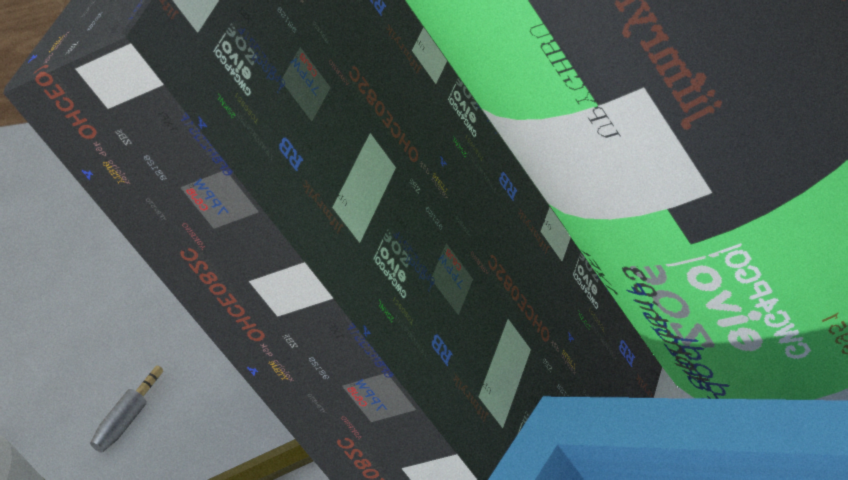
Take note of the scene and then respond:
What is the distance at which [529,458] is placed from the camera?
36.5cm

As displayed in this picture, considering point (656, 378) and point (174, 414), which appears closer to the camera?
point (656, 378)

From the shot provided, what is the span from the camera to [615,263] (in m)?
0.387

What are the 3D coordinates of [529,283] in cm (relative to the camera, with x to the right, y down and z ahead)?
(2.5, 1.1, 45.5)

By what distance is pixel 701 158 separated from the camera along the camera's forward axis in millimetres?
357

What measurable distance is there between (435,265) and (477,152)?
40 mm

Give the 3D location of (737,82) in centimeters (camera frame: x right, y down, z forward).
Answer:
(5.8, -2.9, 34.9)

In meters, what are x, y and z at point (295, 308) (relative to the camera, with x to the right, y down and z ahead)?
(-0.027, 0.014, 0.396)

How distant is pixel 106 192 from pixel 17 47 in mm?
2619

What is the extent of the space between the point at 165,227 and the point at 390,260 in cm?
5.1

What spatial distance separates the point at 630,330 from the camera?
1.607 feet

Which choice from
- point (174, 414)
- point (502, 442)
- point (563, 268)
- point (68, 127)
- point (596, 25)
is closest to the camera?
point (596, 25)

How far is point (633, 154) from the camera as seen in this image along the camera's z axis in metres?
0.359

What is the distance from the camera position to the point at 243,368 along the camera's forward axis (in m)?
0.414

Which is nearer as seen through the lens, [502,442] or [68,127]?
[68,127]

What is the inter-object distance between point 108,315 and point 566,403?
39.9cm

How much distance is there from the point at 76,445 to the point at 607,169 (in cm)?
35.4

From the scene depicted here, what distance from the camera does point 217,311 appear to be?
40.4cm

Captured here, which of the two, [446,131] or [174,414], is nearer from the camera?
[446,131]

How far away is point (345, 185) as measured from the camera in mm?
405

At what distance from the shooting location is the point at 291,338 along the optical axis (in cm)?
40.3

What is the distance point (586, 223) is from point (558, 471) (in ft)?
0.171

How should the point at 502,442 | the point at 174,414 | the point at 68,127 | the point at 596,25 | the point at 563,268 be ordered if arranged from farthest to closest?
the point at 174,414 > the point at 563,268 > the point at 502,442 > the point at 68,127 > the point at 596,25
